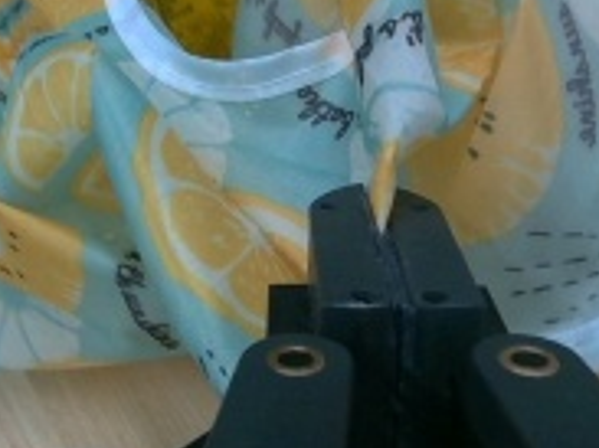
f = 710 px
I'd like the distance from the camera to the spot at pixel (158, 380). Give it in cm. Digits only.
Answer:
18.3
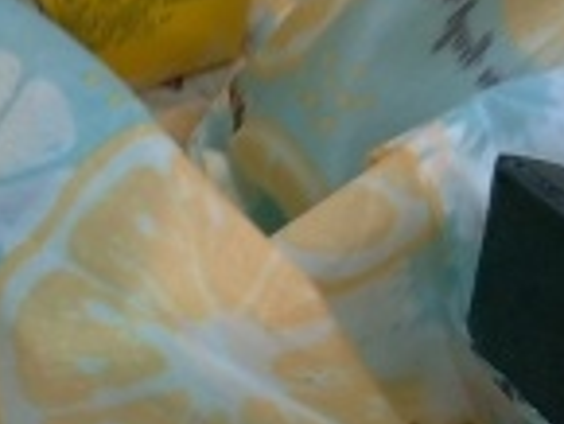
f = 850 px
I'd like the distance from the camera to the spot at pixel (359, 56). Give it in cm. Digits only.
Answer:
14.3
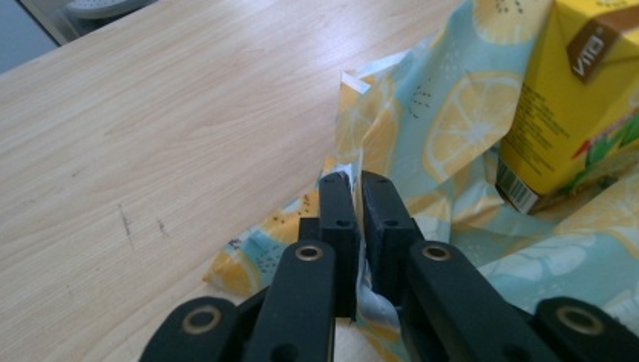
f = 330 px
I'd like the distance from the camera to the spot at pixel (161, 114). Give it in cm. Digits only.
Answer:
28.1
